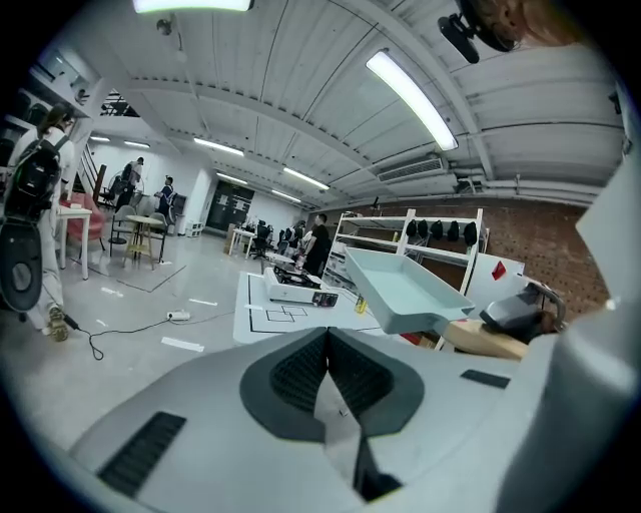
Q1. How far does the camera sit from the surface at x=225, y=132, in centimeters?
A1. 258 cm

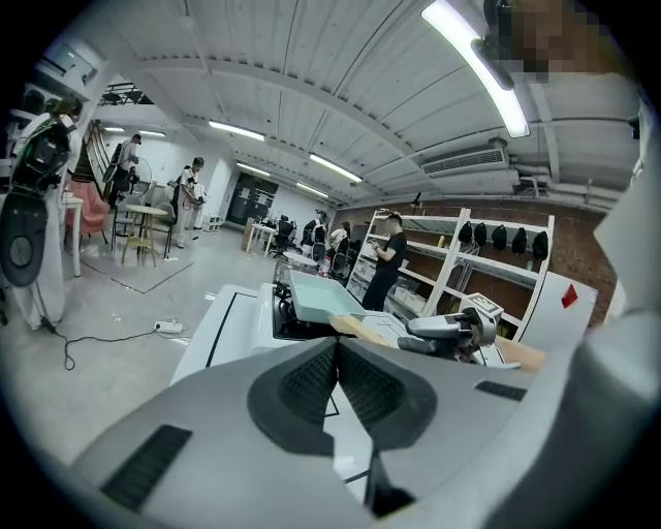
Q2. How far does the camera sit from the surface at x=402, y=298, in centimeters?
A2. 207 cm

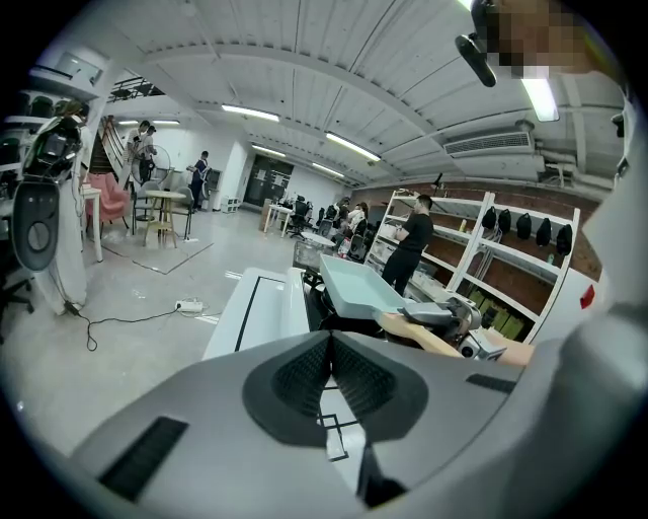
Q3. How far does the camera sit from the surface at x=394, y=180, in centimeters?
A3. 415 cm

